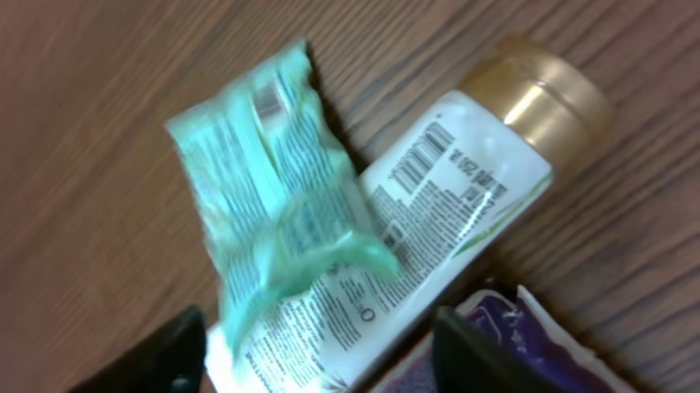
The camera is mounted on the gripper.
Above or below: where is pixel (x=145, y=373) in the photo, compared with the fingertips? below
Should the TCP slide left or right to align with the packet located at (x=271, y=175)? left
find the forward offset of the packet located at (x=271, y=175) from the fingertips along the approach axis 0.085 m
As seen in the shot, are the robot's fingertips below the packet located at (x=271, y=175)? yes
